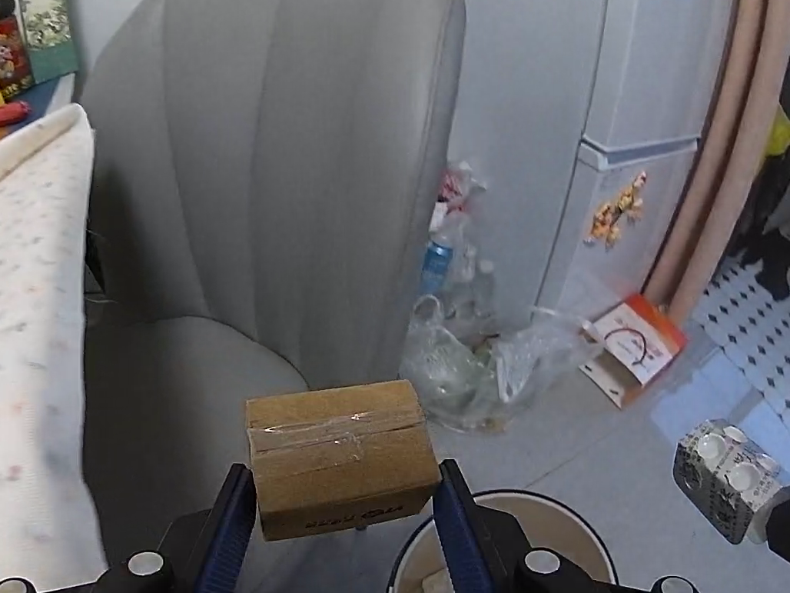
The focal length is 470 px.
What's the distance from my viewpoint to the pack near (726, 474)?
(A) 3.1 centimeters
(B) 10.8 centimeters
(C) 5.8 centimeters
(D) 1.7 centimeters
(B)
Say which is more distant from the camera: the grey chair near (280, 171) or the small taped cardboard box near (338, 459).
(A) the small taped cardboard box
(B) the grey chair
(B)
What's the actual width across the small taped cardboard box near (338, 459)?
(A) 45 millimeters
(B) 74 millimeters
(A)
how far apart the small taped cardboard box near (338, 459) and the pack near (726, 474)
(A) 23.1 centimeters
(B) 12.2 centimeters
(B)
